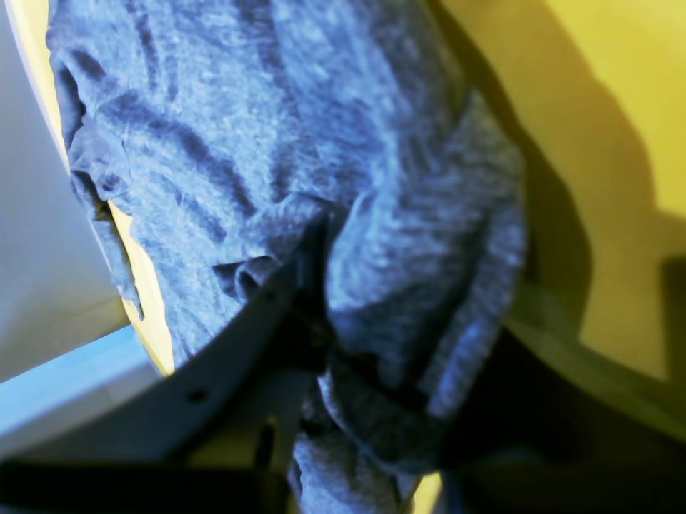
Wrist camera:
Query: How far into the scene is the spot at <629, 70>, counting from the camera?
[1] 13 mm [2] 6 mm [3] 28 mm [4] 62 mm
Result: [4]
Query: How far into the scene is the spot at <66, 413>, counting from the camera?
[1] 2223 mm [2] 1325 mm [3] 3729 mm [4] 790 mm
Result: [4]
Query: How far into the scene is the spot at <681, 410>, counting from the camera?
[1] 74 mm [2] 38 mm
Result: [1]
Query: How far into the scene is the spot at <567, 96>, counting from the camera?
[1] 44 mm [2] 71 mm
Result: [2]
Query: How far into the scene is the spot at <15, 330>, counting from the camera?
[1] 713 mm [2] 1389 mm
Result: [1]
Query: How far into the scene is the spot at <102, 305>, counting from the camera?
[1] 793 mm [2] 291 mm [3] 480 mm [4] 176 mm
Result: [1]
